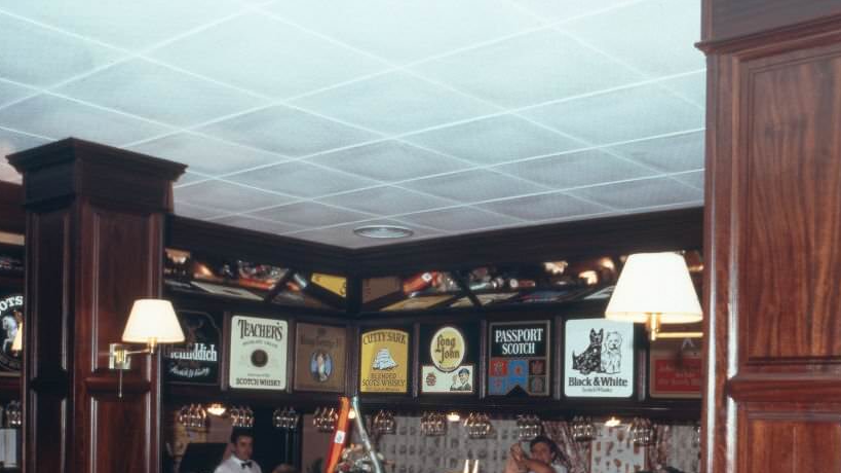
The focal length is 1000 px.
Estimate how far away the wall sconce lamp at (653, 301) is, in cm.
313.3
